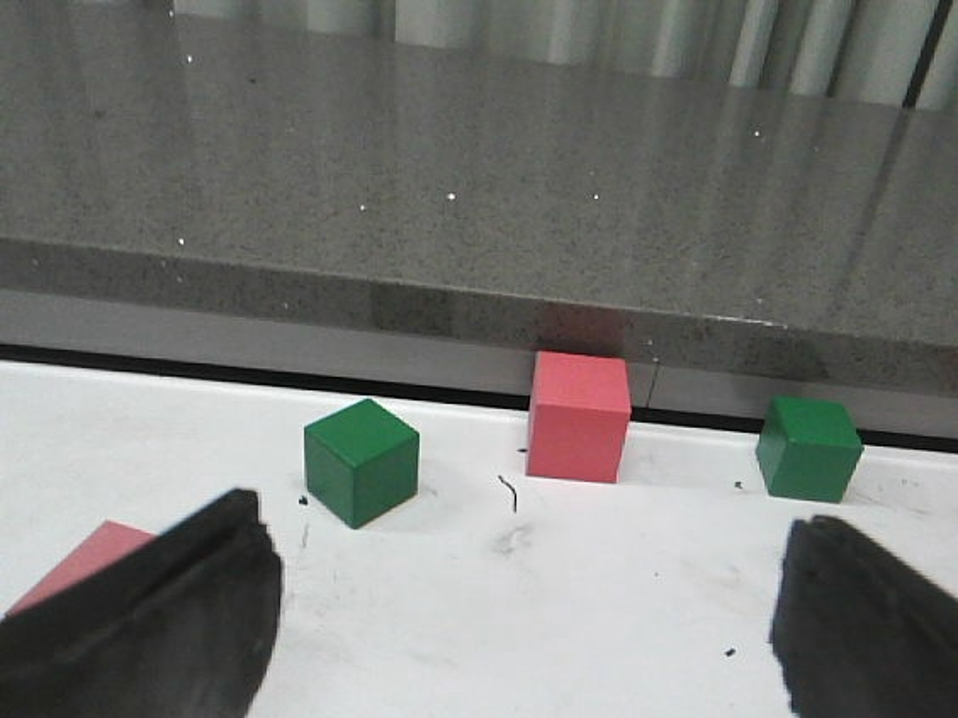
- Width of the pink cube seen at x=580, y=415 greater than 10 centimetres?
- No
